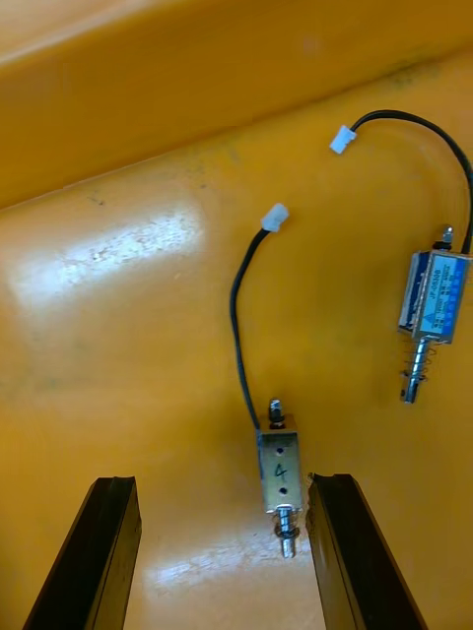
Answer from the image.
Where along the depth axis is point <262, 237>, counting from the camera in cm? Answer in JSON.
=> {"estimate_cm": 14.1}
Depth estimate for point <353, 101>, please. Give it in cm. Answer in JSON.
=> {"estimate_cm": 13.5}
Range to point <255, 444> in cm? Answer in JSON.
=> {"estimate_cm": 14.9}
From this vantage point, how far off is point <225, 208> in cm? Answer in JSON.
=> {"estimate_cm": 14.1}
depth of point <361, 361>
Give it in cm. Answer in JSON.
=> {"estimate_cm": 14.5}
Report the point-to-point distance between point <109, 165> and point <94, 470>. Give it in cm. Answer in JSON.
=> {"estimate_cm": 11.7}
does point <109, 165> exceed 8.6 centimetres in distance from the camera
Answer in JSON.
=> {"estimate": true}
